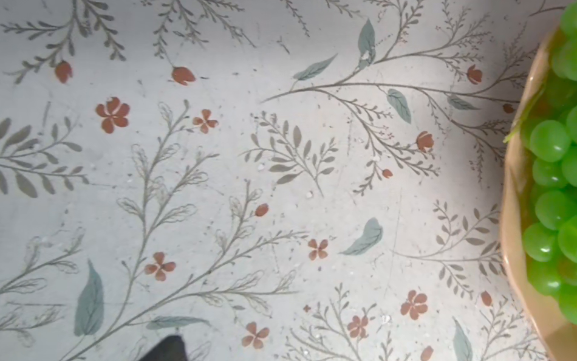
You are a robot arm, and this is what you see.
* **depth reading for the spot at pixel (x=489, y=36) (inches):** 9.4
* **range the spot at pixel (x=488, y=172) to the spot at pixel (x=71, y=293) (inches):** 9.5
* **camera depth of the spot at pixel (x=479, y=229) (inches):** 9.7
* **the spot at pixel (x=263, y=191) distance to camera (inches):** 9.7
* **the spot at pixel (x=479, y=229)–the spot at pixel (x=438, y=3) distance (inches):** 5.5
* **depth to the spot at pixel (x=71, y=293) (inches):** 9.8
